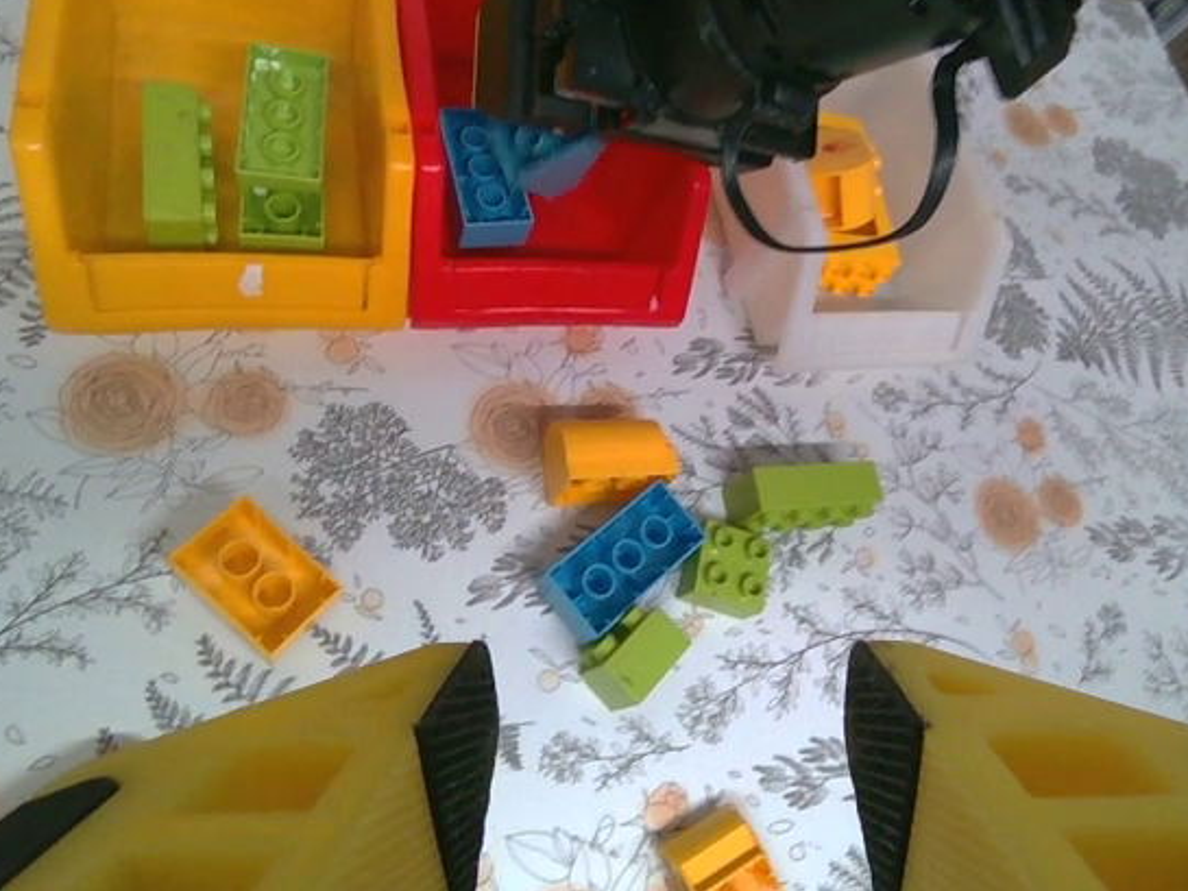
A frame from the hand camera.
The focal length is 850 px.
the blue block at [655, 534] depth - 34.8 cm.
max-extent winner the green lego at [626, 665] vs the blue block at [655, 534] - The blue block.
the green lego at [626, 665] z distance from camera - 30.5 cm.
width (the blue block at [655, 534]) - 3.0 cm.
